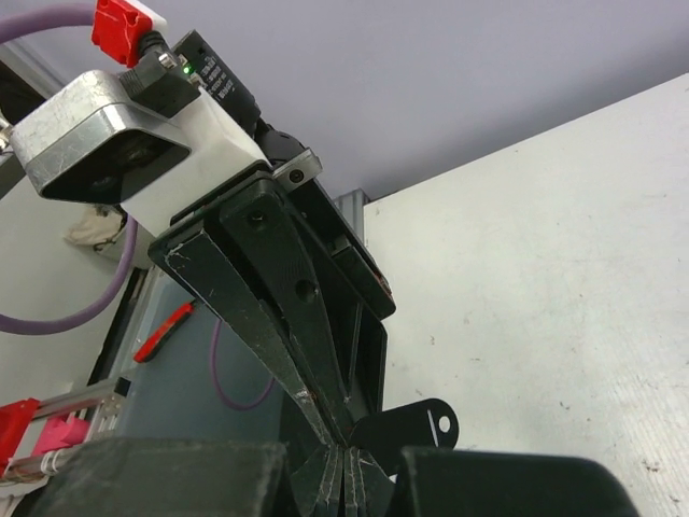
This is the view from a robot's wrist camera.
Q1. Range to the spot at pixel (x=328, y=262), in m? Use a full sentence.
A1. The camera depth at the spot at pixel (x=328, y=262) is 0.175 m.

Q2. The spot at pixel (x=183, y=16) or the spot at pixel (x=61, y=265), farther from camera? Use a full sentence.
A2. Between the spot at pixel (x=183, y=16) and the spot at pixel (x=61, y=265), the one lying at greater depth is the spot at pixel (x=61, y=265).

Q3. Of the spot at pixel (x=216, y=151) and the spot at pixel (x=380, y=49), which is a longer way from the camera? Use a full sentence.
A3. Between the spot at pixel (x=216, y=151) and the spot at pixel (x=380, y=49), the one lying at greater depth is the spot at pixel (x=380, y=49).

